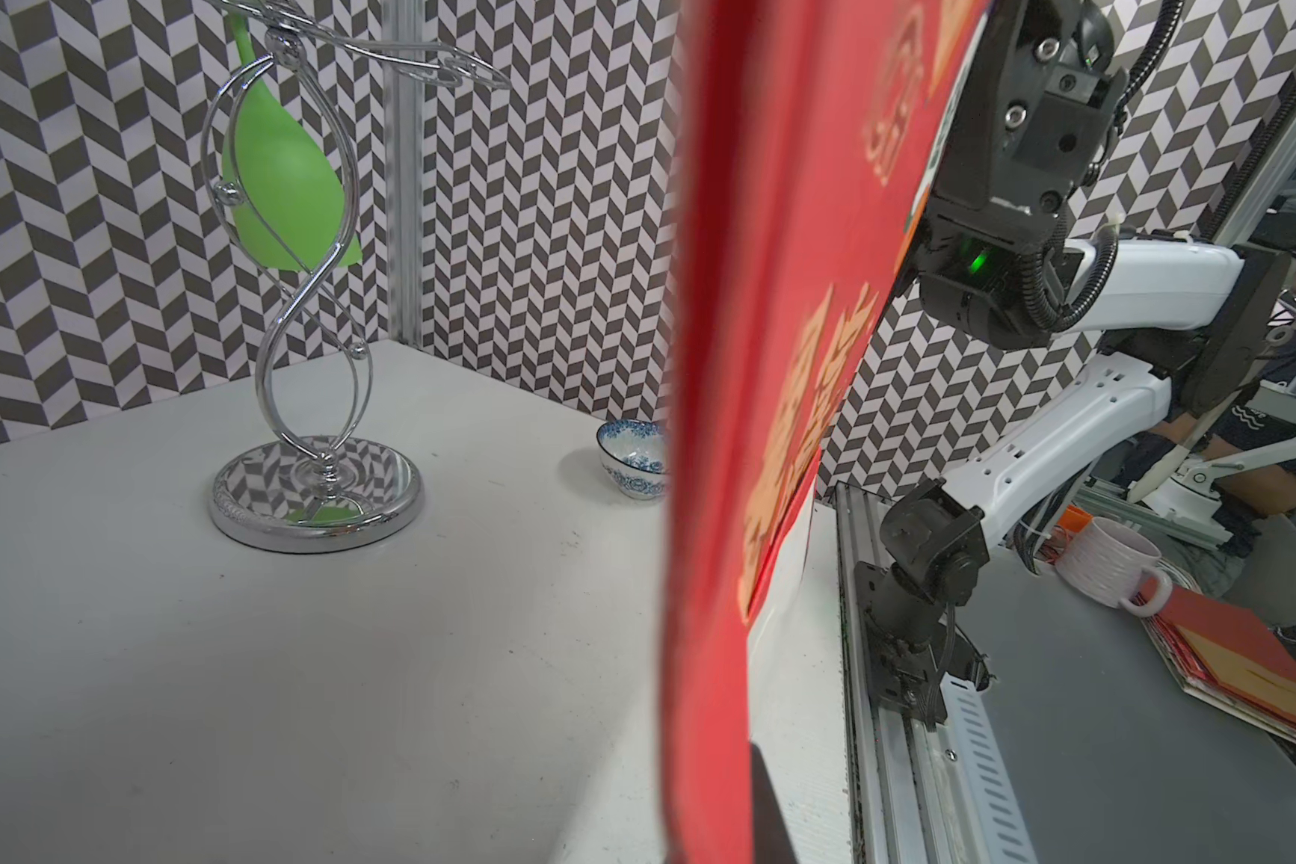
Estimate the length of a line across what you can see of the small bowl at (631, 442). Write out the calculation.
Real size ≈ 10.1 cm
Edges: (629, 419), (635, 498)
Size in the image = √((635 - 629)² + (498 - 419)²) = 79 px
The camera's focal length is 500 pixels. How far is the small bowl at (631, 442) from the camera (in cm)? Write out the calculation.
Distance from the camera = focal length × real size / size in the image = 500 × 10.1 / 79 = 63.9 cm
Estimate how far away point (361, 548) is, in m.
0.411
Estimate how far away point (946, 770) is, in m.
0.400
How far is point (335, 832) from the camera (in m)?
0.257
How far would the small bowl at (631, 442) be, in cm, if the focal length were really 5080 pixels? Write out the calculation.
Distance from the camera = focal length × real size / size in the image = 5080 × 10.1 / 79 = 649.5 cm
